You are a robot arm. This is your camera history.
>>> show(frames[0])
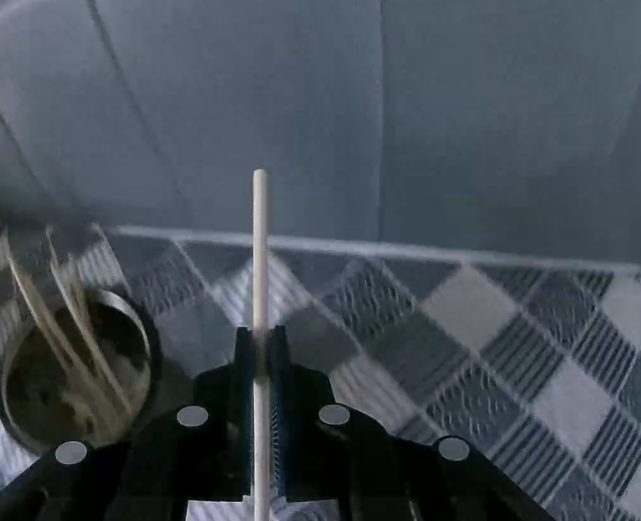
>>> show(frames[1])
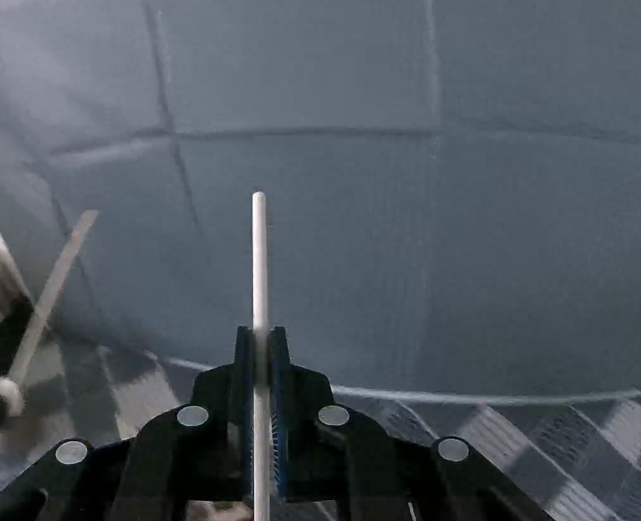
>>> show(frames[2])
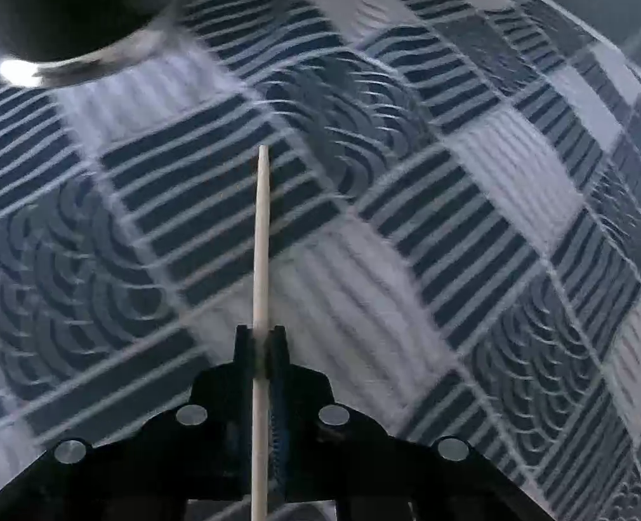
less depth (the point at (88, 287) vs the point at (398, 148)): The point at (88, 287).
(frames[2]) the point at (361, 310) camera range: 15 centimetres.
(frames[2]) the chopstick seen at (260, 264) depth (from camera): 14 centimetres.
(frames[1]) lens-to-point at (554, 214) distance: 27 centimetres.
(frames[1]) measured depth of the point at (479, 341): 37 centimetres.
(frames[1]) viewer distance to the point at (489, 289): 33 centimetres.
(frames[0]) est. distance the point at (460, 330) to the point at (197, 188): 29 centimetres.
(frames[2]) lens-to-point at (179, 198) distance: 14 centimetres.
